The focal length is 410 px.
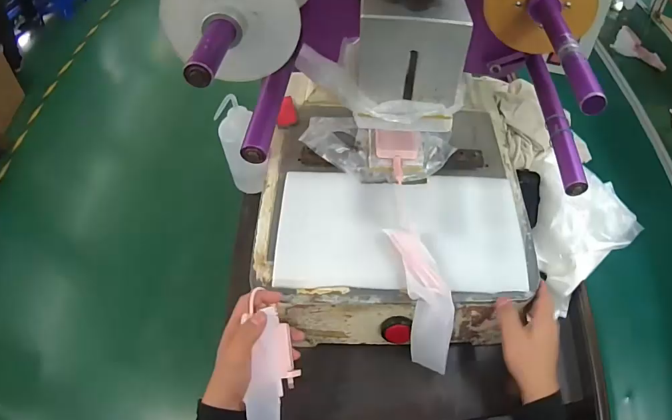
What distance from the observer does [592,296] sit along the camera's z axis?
0.517 metres

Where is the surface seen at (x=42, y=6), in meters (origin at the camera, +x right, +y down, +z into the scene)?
(-2.588, -1.728, 2.550)

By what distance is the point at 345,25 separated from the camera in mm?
504

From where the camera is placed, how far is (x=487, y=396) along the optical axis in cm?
51.9

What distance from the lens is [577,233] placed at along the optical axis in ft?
1.869

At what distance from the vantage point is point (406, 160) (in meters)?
0.589

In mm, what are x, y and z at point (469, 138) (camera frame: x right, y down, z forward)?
(221, -118, 649)

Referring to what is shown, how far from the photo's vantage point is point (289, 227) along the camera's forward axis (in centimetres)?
56.3

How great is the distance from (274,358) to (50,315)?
1.923m

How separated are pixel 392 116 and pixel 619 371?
473 millimetres

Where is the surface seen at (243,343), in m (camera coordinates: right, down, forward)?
(-0.104, 0.149, 0.435)

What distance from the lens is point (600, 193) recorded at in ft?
1.951

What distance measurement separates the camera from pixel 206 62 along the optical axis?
0.320m

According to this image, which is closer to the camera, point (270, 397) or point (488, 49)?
point (270, 397)

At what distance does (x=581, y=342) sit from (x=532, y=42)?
0.445 meters

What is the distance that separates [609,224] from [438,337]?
0.357 meters

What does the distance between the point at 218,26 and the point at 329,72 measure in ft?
0.560

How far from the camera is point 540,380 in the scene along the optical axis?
42.4cm

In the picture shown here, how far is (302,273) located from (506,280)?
27.1 centimetres
